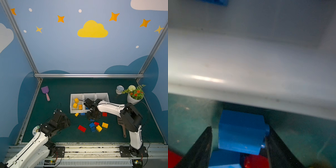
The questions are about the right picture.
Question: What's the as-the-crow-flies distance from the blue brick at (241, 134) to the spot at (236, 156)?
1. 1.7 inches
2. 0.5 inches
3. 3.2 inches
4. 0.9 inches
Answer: 1

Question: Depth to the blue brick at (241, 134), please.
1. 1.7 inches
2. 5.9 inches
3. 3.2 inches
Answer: 3

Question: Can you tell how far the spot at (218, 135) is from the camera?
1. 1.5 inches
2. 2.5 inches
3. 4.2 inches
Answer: 3

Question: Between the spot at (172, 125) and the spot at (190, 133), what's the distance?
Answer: 0.9 inches

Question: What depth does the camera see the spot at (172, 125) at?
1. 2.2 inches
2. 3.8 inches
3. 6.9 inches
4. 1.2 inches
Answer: 2

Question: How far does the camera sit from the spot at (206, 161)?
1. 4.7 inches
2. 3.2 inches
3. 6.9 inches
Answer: 2

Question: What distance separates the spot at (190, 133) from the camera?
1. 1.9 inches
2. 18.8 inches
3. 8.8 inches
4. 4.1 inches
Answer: 4

